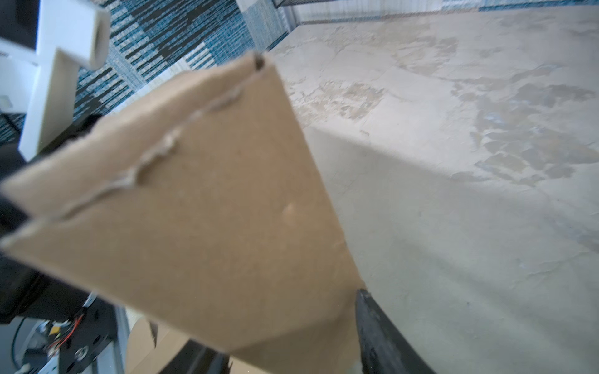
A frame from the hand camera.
real distance point column 362, row 80 to point column 442, row 35 - 155 millimeters.
depth reading for point column 362, row 80 - 380 millimeters.
point column 308, row 117–point column 343, row 98 distance - 68 millimeters.
distance camera to point column 343, row 98 - 371 millimeters.
camera range to point column 402, row 69 - 357 millimeters.
point column 372, row 262/point column 120, row 44 farther from lens - Point column 120, row 44.
lens-to-point column 442, row 35 distance - 370 millimeters.
point column 308, row 117 camera range - 376 millimeters.
